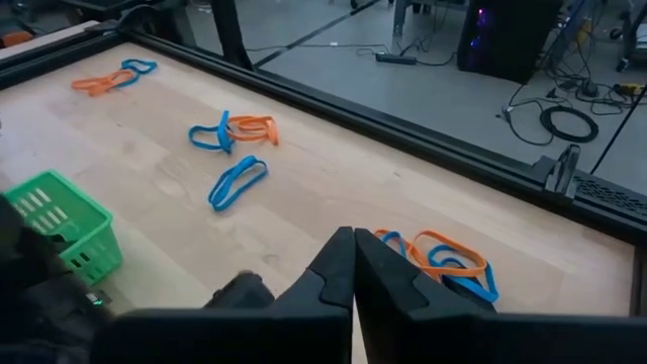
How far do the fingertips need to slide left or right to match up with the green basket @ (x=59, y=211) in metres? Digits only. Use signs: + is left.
0.272
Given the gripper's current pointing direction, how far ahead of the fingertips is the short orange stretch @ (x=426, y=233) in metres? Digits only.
0.167
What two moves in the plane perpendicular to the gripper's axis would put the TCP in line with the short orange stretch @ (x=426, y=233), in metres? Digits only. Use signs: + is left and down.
(-0.080, 0.091)
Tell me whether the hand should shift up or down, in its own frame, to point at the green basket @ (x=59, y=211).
down
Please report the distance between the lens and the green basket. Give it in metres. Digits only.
0.317
